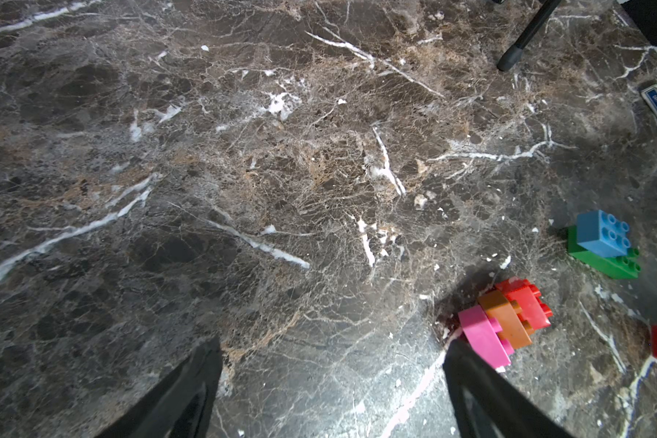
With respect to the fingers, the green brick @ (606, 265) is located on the right.
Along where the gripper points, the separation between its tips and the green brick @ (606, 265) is 5.6 in.
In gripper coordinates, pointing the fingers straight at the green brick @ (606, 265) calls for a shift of 11.4 in to the right and 2.9 in down.
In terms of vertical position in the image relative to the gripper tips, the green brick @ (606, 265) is further up.
